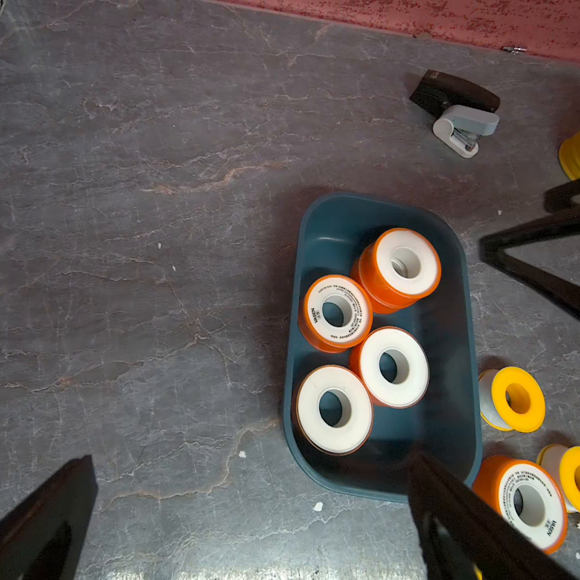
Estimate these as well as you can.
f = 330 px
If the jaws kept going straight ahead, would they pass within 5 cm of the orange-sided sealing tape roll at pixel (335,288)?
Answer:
Nope
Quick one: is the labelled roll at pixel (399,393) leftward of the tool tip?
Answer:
Nope
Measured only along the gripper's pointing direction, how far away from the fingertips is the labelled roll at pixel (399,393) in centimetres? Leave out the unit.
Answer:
16.6
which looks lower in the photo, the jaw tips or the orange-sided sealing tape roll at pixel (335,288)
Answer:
The jaw tips
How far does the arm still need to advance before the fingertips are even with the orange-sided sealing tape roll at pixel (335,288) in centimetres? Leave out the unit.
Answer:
23.2
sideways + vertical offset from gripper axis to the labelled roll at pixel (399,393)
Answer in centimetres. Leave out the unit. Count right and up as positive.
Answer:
13.9, -13.0
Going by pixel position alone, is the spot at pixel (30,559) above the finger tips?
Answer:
Nope
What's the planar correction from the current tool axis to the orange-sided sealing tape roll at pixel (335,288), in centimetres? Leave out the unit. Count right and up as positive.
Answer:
8.7, -6.2
